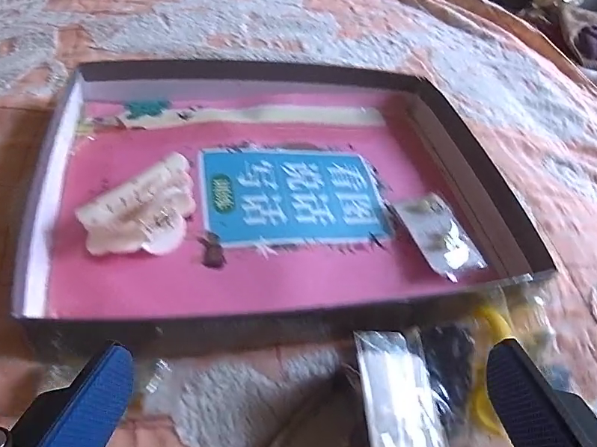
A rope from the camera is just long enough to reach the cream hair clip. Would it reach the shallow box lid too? no
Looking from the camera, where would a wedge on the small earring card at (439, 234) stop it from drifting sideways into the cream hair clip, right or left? left
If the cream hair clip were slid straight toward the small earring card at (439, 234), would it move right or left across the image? right
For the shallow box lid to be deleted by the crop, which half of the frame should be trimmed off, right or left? right
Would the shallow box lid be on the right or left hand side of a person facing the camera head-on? left
